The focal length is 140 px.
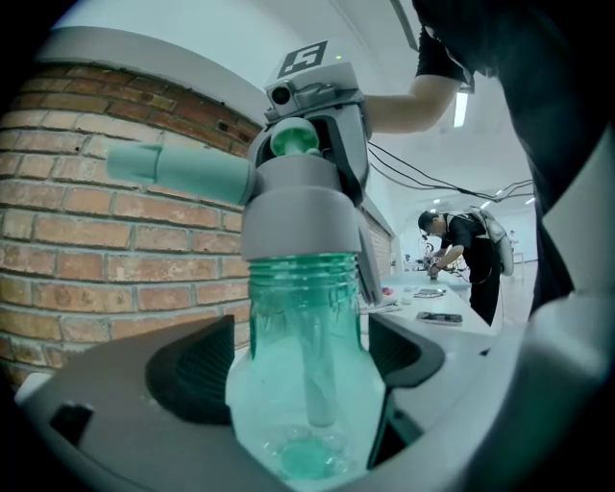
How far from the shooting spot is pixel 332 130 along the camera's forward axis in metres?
0.087

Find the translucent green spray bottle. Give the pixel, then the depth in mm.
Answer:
[308,327], 76 mm

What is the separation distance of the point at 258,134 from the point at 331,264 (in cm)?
56.7

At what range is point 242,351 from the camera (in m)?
0.304

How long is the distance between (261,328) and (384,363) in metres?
0.092

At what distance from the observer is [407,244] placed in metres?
3.881

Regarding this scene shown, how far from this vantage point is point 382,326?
8.6cm

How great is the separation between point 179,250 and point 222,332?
0.262 metres

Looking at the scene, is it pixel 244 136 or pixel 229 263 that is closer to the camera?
pixel 229 263

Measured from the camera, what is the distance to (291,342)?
0.249ft

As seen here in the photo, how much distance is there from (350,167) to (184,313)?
367 millimetres

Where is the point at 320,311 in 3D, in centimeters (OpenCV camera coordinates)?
(0.8, 3.7, 7.7)

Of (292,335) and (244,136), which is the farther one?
(244,136)

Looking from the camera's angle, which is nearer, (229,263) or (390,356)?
(390,356)

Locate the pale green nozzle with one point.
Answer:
[164,165]

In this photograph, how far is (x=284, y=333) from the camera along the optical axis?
7.7 cm

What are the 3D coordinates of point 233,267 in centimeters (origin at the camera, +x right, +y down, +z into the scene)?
(-17.8, 5.4, 33.8)

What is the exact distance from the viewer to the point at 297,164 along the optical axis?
68 millimetres

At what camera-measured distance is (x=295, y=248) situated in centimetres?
6.4
